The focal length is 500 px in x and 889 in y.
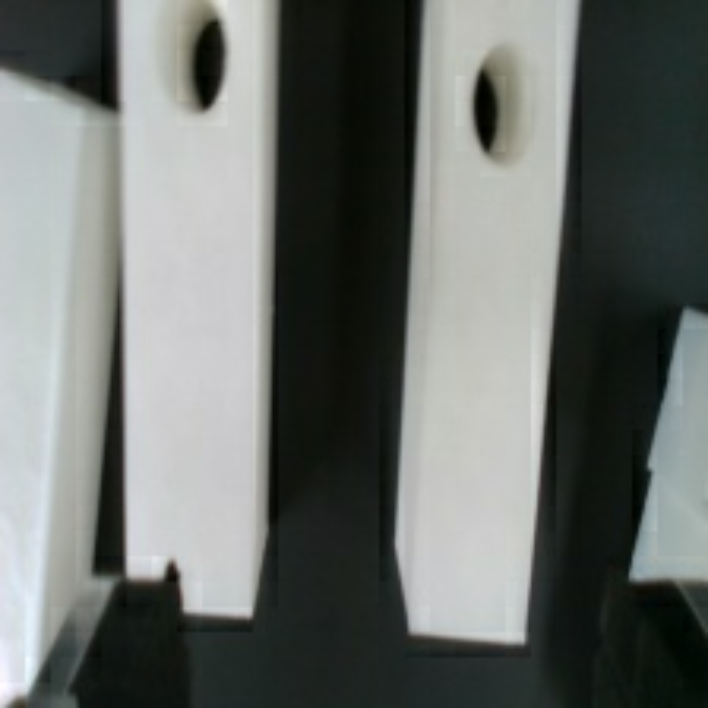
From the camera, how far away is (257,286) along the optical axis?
118 millimetres

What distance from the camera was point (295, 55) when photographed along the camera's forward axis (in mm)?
141

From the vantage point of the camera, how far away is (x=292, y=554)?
0.16 metres

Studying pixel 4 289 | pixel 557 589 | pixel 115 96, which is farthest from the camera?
pixel 557 589

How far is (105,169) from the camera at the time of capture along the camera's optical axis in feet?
0.42

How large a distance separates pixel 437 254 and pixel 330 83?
0.152 feet

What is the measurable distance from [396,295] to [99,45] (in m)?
0.09

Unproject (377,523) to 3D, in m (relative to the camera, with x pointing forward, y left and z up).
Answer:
(0.158, -0.006, -0.031)

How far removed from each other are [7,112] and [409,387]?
0.10 m

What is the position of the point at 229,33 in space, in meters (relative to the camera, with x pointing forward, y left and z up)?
(0.111, 0.029, 0.040)

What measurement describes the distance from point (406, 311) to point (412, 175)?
23mm

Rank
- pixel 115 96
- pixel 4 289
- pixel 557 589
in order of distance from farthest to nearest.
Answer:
1. pixel 557 589
2. pixel 115 96
3. pixel 4 289

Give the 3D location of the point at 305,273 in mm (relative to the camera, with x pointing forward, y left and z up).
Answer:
(148, 16, 13)

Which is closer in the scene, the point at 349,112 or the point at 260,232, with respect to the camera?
the point at 260,232

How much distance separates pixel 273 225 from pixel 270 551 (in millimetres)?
57

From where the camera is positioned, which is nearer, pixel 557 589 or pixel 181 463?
pixel 181 463

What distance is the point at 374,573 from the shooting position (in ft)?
0.52

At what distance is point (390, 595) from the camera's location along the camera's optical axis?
0.527 feet

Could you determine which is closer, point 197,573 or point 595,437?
point 197,573

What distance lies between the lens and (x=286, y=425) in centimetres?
15.2

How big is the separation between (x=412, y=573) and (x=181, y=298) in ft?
0.22

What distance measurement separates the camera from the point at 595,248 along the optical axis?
152 mm

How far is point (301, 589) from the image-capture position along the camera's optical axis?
15.8 cm
